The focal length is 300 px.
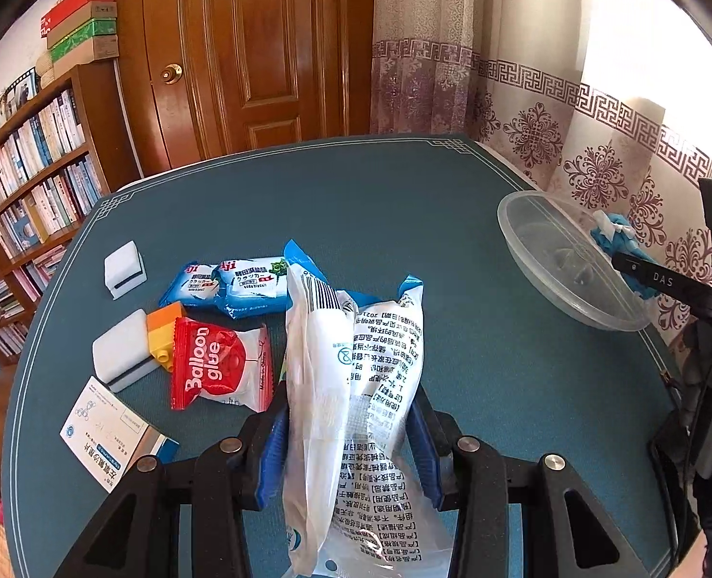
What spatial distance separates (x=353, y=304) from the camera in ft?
0.354

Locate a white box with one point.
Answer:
(107, 427)

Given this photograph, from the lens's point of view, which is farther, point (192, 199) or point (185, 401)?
point (192, 199)

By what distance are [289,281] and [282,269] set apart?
11.7 centimetres

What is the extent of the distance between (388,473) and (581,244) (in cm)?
39.7

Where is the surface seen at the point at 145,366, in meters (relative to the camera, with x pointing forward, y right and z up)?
(0.185, -0.166, -0.058)

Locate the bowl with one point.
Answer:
[534, 256]

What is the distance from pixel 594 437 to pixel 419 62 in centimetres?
67.0

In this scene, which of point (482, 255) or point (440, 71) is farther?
point (440, 71)

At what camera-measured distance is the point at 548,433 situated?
165mm

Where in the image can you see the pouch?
(613, 239)

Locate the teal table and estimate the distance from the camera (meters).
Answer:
(399,203), 0.353 meters

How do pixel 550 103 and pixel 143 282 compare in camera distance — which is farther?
pixel 550 103

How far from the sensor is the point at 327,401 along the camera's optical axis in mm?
86

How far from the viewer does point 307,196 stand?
360mm

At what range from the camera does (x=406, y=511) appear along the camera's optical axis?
0.245ft

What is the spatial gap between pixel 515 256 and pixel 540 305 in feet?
0.177

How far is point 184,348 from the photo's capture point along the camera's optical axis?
17.2cm

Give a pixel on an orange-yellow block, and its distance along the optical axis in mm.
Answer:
[162,329], 186 mm

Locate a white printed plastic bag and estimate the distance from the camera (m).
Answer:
(355, 406), 0.088 m

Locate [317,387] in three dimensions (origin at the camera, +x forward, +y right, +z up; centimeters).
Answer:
(8.9, -1.2, -3.1)

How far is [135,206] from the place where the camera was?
374 mm

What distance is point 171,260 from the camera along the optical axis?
0.930 feet
